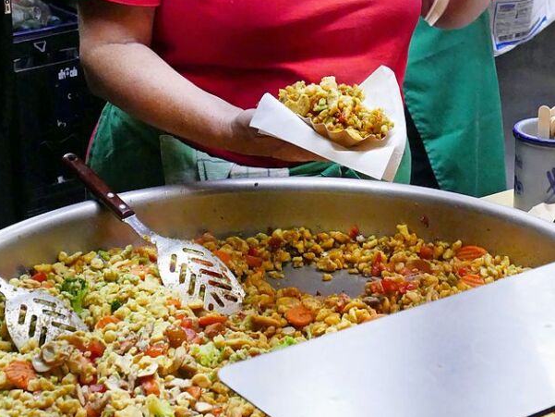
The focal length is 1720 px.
camera range to the white paper liner at (329, 151) - 2.0 meters
the slotted skimmer spoon at (172, 253) depth - 2.0 meters
